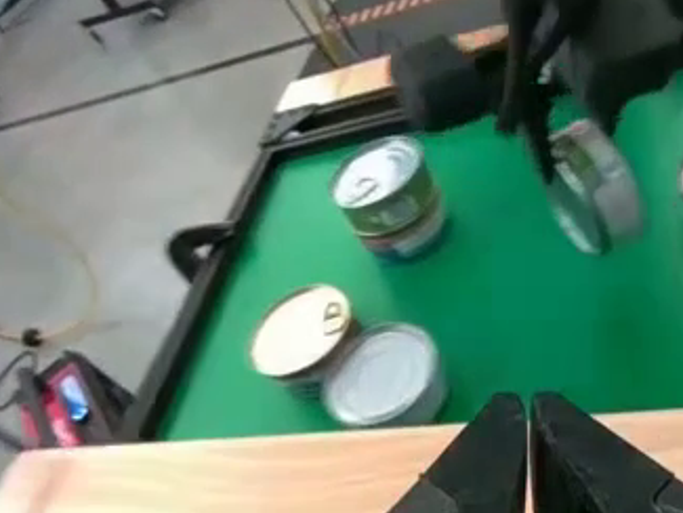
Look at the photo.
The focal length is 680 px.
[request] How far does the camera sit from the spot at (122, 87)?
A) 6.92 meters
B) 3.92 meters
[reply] B) 3.92 meters
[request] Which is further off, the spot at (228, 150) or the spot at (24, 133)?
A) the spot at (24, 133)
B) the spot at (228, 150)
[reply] A) the spot at (24, 133)
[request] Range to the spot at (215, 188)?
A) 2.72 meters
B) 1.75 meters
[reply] A) 2.72 meters
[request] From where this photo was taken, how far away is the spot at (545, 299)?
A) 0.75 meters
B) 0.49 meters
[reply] B) 0.49 meters
